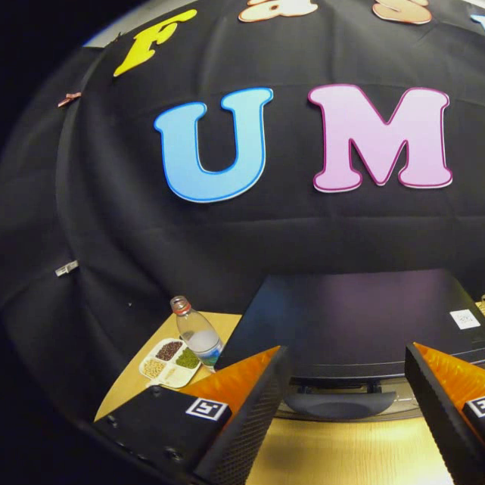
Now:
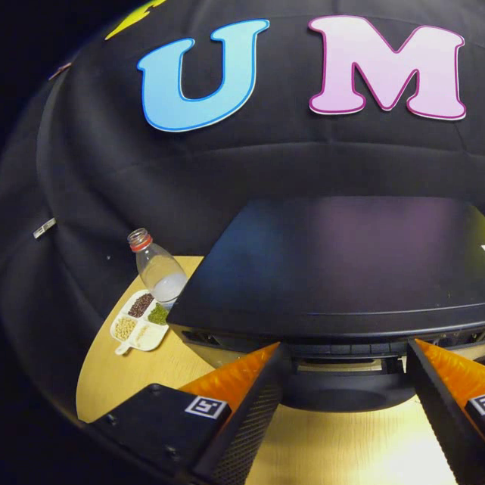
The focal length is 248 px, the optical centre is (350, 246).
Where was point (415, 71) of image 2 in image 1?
[404, 142]
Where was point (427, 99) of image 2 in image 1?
[416, 170]
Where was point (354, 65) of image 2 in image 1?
[350, 141]
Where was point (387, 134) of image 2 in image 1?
[382, 207]
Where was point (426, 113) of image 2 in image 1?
[416, 183]
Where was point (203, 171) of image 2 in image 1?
[222, 239]
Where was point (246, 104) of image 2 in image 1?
[258, 181]
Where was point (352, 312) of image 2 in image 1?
[344, 364]
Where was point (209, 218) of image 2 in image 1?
[228, 280]
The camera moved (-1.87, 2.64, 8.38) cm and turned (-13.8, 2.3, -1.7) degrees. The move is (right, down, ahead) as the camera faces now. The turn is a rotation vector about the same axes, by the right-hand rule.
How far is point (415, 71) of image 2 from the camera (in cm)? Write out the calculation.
In image 1: (404, 142)
Lens distortion: too large to triangulate
Estimated depth ≈ 39.9 cm
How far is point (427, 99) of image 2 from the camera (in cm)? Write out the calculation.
In image 1: (416, 170)
Lens distortion: too large to triangulate
Estimated depth ≈ 44.5 cm
